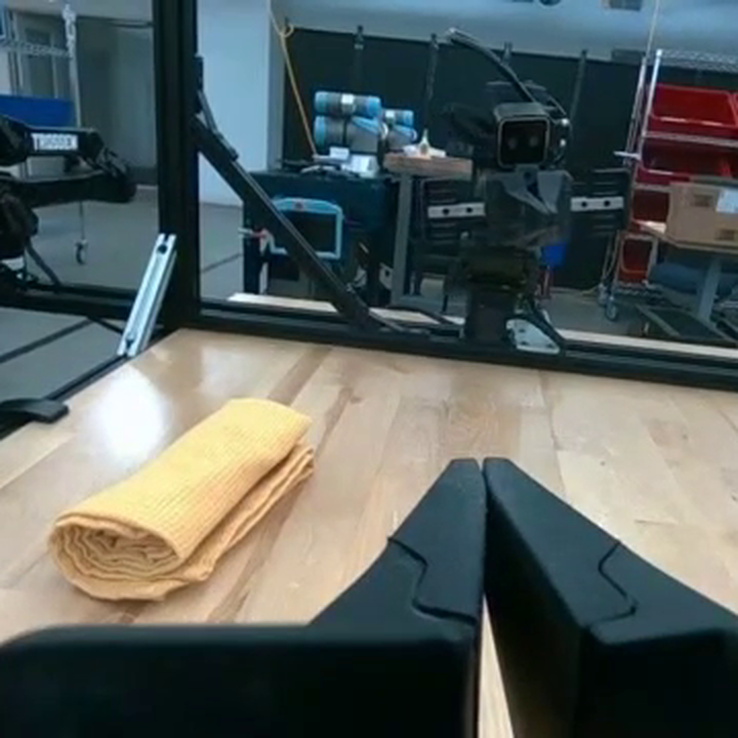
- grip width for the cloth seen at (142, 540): 6.6 centimeters.
